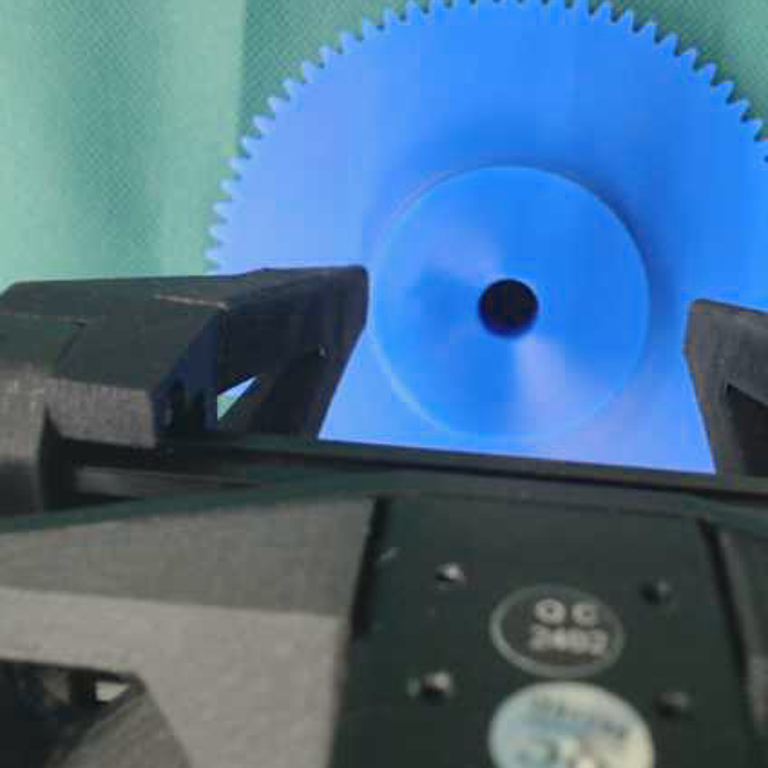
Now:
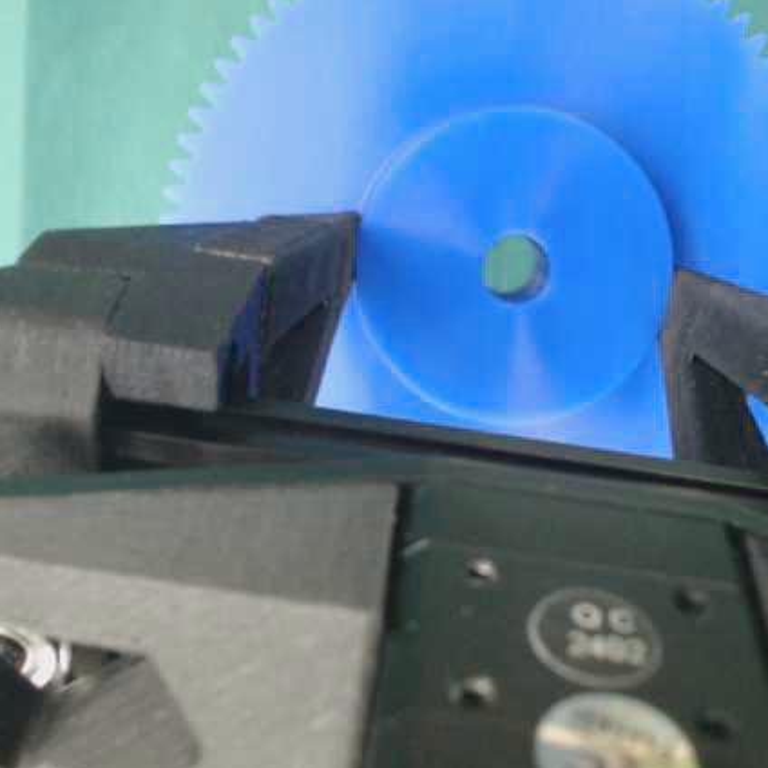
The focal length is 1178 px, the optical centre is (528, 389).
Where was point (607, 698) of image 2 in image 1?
moved
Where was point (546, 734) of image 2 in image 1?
moved
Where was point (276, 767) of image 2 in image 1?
moved
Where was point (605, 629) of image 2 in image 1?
moved
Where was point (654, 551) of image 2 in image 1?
moved
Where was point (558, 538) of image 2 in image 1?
moved
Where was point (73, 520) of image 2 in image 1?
moved
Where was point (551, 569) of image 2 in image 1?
moved
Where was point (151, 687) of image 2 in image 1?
moved
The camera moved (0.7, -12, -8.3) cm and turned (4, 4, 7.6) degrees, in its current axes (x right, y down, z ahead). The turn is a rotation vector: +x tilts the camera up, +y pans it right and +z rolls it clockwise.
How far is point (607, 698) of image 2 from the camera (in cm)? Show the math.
Match in image 1: it moved, so can't triangulate
Depth ~ 8.1 cm
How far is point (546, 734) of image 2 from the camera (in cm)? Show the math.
Match in image 1: it moved, so can't triangulate
Depth ~ 7.8 cm
